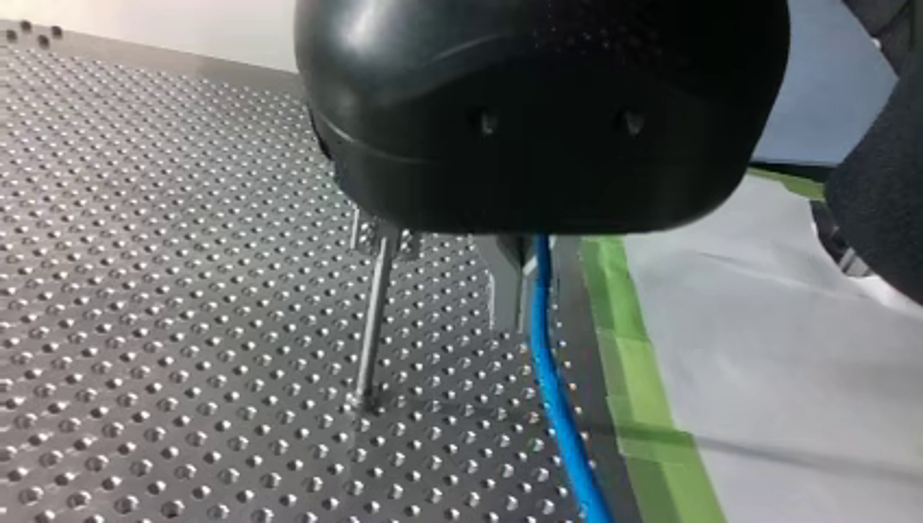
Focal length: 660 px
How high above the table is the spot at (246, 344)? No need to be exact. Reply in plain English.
Measured up from the table, the spot at (246, 344) is at 0 centimetres.
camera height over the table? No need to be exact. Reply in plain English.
The lens's height over the table is 29 centimetres.
